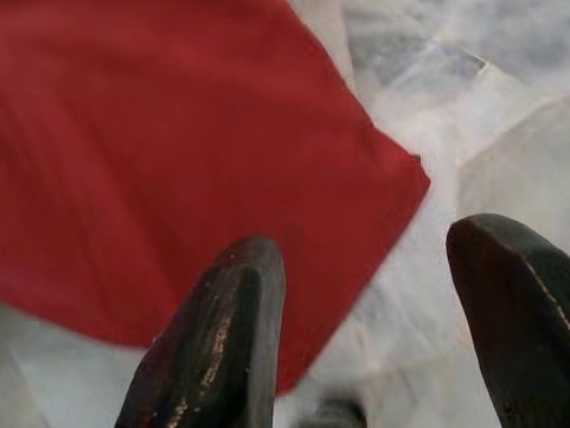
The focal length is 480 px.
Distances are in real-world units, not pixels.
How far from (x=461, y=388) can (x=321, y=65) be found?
460 millimetres

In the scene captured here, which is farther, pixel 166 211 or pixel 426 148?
pixel 426 148

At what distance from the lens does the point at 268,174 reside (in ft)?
1.398

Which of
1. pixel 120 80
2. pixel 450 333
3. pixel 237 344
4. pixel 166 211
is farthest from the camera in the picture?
pixel 450 333

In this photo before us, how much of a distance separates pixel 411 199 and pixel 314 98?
24.2cm

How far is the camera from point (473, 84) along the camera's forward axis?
0.678 metres

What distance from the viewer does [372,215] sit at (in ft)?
1.825

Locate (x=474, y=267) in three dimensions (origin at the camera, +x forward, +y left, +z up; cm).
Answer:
(8.8, -3.6, -1.0)

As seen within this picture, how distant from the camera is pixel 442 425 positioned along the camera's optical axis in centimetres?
62.2

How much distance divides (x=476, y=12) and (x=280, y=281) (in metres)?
0.730

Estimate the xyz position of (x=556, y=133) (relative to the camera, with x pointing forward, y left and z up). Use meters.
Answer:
(0.653, -0.381, 0.113)

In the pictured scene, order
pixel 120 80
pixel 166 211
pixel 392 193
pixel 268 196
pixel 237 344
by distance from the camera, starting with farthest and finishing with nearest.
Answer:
pixel 392 193 → pixel 268 196 → pixel 166 211 → pixel 120 80 → pixel 237 344

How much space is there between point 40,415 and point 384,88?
28.79 inches

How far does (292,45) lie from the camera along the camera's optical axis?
1.357 ft

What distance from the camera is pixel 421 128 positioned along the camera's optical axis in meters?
0.680

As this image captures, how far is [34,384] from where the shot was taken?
777mm

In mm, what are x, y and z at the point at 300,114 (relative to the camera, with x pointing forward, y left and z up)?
(428, -14, 89)

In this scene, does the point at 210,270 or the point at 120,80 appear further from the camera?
the point at 120,80

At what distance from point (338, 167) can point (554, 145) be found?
0.366 metres

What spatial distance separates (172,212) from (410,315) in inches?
15.57

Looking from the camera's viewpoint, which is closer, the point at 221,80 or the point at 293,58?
the point at 221,80

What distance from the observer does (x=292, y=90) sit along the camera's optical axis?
0.417m

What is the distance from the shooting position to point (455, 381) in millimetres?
626
